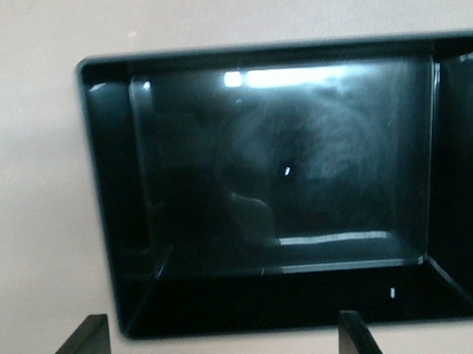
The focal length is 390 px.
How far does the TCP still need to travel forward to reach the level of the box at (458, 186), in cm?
19.2 centimetres
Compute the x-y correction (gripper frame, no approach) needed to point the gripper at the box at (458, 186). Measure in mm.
203 millimetres to the right, 29 millimetres up
